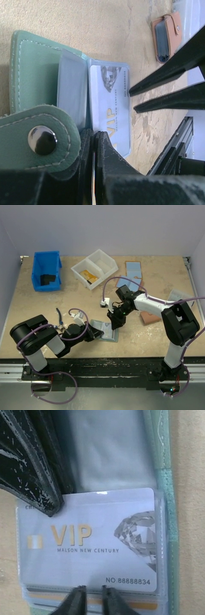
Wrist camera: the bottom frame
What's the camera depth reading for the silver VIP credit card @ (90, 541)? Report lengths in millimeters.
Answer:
Looks like 156 millimetres.
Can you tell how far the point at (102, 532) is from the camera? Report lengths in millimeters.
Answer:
About 153 millimetres.
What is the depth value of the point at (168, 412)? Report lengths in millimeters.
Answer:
It's 157 millimetres away.
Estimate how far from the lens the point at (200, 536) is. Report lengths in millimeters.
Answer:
That's 157 millimetres.
